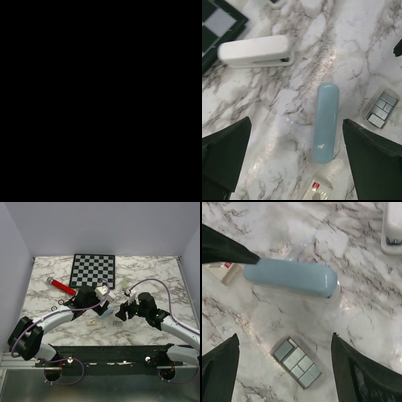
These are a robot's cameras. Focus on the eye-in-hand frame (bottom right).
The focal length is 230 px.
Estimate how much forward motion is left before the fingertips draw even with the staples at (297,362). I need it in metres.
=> 0.039 m
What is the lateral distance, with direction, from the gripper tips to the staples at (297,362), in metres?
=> right 0.010 m
